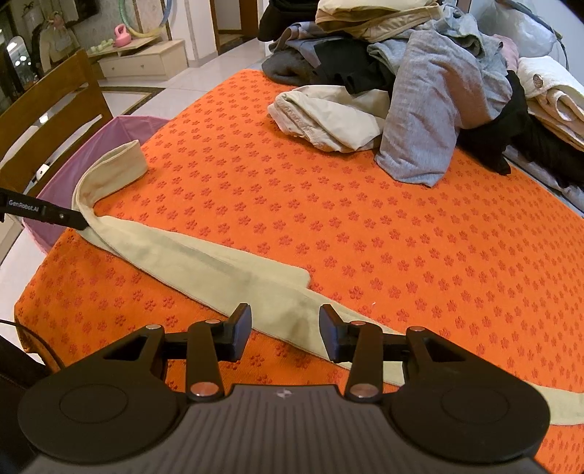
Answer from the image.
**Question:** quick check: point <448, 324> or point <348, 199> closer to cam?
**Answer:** point <448, 324>

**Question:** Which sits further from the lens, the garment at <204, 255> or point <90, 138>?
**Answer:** point <90, 138>

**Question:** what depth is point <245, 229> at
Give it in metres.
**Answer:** 0.26

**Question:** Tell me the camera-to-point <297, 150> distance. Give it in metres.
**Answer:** 0.32

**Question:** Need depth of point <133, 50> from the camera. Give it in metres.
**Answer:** 1.97

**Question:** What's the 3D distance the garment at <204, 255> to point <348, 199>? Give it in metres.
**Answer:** 0.15

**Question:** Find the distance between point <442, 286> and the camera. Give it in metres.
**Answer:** 0.22

